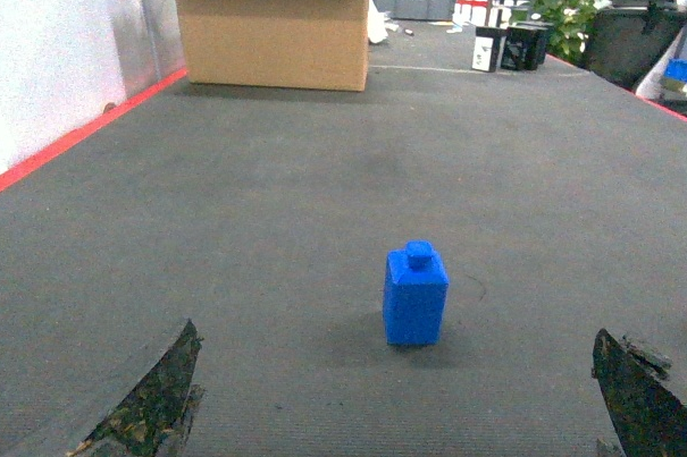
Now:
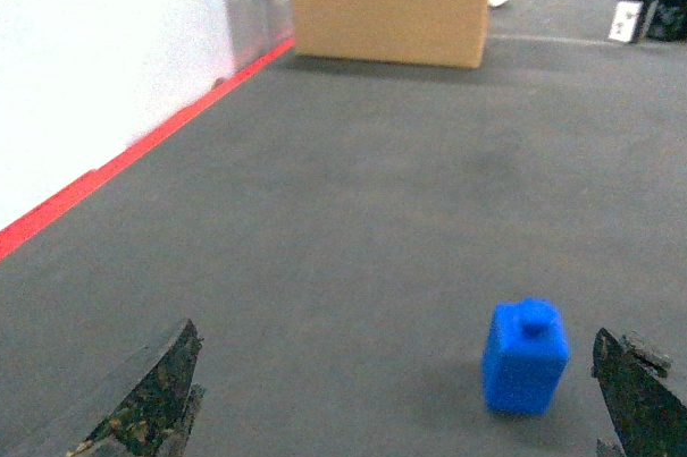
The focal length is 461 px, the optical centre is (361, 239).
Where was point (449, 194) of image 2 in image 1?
[344, 189]
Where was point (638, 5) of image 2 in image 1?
[491, 40]
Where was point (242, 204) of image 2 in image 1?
[145, 209]
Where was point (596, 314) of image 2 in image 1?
[472, 267]
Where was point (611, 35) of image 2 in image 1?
[473, 65]
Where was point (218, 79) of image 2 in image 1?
[109, 104]
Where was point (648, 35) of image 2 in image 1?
[502, 65]
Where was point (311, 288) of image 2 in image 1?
[222, 271]
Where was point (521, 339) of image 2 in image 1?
[409, 272]
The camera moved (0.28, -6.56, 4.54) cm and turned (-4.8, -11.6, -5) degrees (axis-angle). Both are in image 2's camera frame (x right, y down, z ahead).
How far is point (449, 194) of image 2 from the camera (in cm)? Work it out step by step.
In image 1: (344, 189)
Lens distortion: small
Without the rotation = (344, 189) rotated by (4.8, 11.6, 5) degrees = (445, 151)
Disparity in y = 151 - 194 = -43 px
Pixels from centre = 151 - 239 = -88 px
Depth = (focal length * move down - pixels from centre * move ahead) / disparity = (461 * (-6.56) - (-88) * 4.54) / (-43) = (-3024.16 - (-399.52)) / (-43) = -2624.64 / (-43) = 61.0 cm
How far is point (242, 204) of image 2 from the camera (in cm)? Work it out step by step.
In image 1: (145, 209)
Lens distortion: small
Without the rotation = (145, 209) rotated by (4.8, 11.6, 5) degrees = (253, 159)
Disparity in y = 159 - 204 = -45 px
Pixels from centre = 159 - 239 = -80 px
Depth = (focal length * move down - pixels from centre * move ahead) / disparity = (461 * (-6.56) - (-80) * 4.54) / (-45) = (-3024.16 - (-363.2)) / (-45) = -2660.96 / (-45) = 59.1 cm
